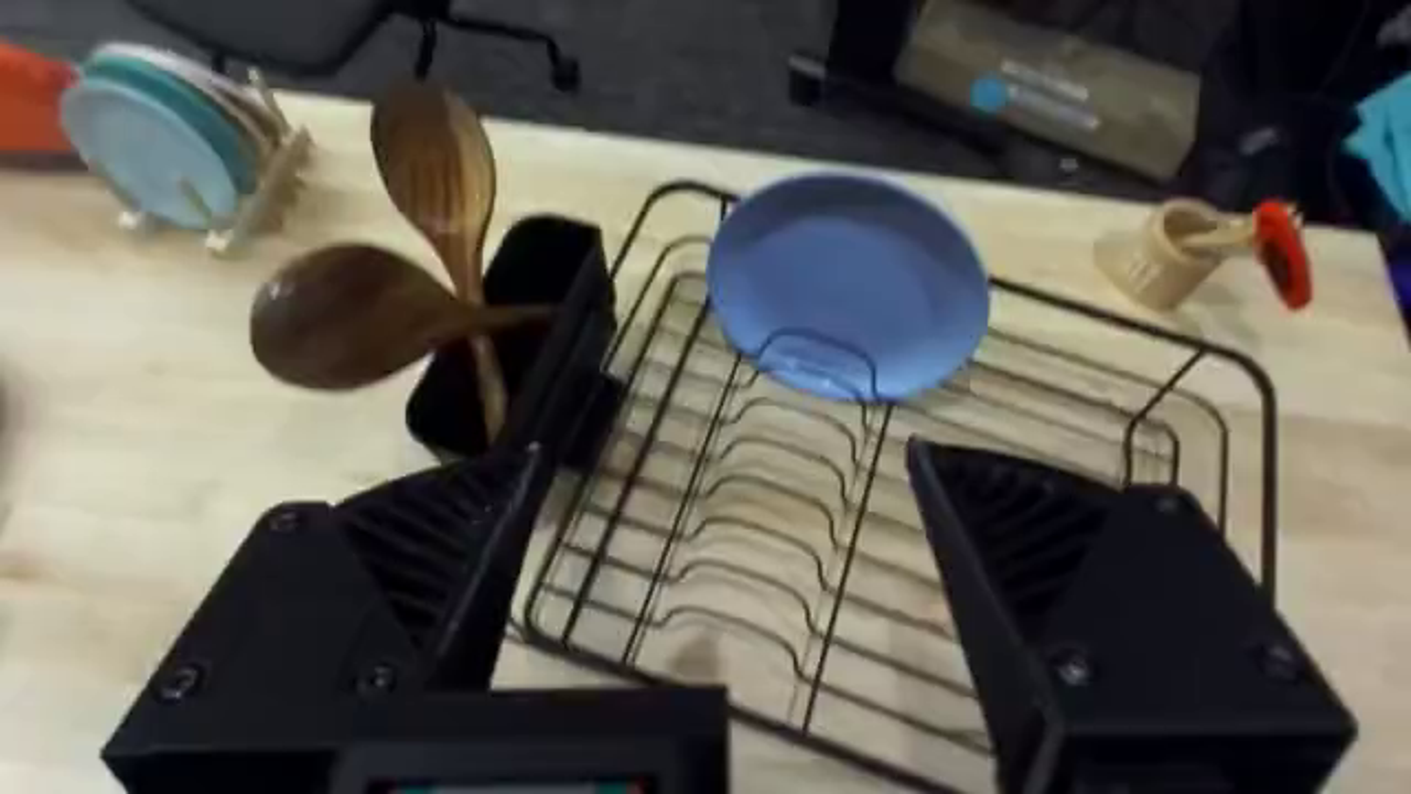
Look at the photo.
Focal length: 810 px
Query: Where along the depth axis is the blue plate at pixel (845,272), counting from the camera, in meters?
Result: About 0.514 meters
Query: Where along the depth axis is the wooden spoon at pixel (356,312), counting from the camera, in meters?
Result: About 0.334 meters
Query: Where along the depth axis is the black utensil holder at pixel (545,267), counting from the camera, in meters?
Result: About 0.498 meters
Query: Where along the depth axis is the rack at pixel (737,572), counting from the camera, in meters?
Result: About 0.511 meters
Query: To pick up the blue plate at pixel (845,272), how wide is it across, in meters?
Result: About 0.174 meters
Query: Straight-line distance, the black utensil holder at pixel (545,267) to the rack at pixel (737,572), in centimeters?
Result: About 22.5 centimeters
